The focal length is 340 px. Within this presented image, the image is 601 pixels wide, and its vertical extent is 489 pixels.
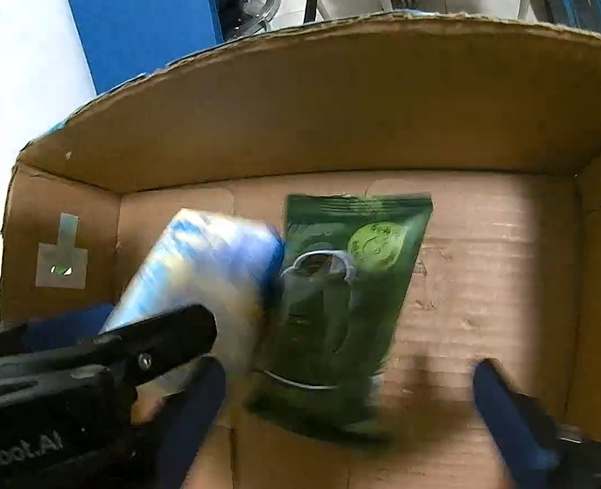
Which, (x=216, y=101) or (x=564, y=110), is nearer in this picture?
(x=564, y=110)

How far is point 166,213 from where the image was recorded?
22.9 centimetres

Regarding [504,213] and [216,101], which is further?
[504,213]

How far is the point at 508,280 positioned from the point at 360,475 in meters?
0.140

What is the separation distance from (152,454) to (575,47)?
6.10 inches

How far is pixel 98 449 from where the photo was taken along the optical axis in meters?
0.069

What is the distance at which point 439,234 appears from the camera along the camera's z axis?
16.1 cm

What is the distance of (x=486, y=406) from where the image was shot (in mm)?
94

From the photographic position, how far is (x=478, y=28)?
0.065 m

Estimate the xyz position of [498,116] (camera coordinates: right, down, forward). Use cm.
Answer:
(7.0, -4.8, 10.3)

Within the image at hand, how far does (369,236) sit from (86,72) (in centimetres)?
73.3

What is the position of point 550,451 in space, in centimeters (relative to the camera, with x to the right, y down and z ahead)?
(5.9, 5.0, 5.5)

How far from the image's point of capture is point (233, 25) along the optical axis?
1.955 ft

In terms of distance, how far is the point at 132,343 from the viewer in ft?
0.338

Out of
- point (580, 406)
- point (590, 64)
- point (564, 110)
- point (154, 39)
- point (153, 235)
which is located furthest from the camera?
point (154, 39)

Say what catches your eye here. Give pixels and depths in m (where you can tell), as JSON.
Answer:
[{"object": "blue panel", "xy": [145, 1]}, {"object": "open cardboard box", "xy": [350, 101], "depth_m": 0.114}, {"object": "dark green pouch", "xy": [344, 301], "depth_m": 0.145}]

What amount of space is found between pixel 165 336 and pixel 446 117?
13.0cm

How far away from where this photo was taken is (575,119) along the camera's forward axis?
0.290 feet
